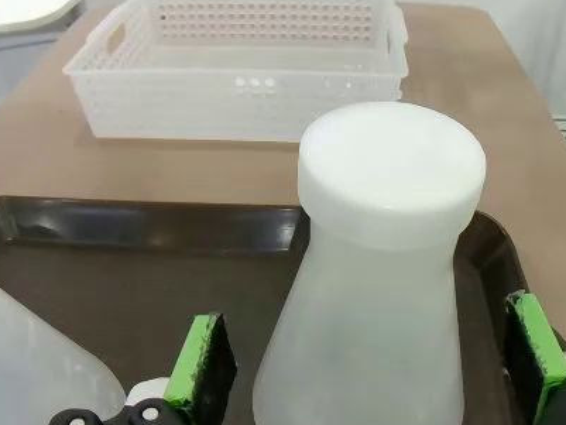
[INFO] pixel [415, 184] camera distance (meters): 0.13
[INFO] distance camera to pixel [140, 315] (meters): 0.31
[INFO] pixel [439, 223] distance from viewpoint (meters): 0.12
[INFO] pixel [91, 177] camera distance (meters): 0.42
